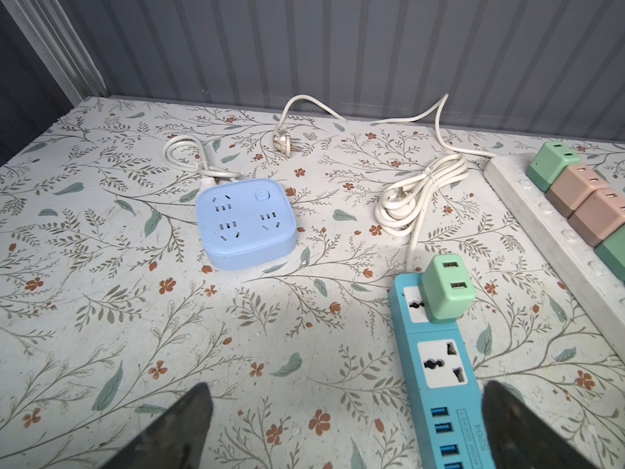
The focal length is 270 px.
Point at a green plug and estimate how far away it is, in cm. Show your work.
Position in the image: (449, 293)
Edge pixels: (435, 255), (457, 319)
Span in pixels = √((457 - 435)² + (319 - 255)²) = 68 px
Actual span ≈ 5.3 cm
Distance = focal length × actual span / span in pixels = 270 × 5.3 / 68 = 21.0 cm
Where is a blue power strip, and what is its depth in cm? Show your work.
Position in the image: (443, 392)
Edge pixels: (407, 388), (474, 374)
Span in pixels = √((474 - 407)² + (388 - 374)²) = 68 px
Actual span ≈ 5.5 cm
Distance = focal length × actual span / span in pixels = 270 × 5.5 / 68 = 21.8 cm
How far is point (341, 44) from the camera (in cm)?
44.3
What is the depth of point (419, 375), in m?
0.22
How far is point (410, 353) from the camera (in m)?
0.23
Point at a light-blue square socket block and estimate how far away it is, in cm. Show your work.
Position in the image: (247, 224)
Edge pixels: (200, 234), (292, 211)
Span in pixels = √((292 - 200)² + (234 - 211)²) = 95 px
Actual span ≈ 9.6 cm
Distance = focal length × actual span / span in pixels = 270 × 9.6 / 95 = 27.3 cm
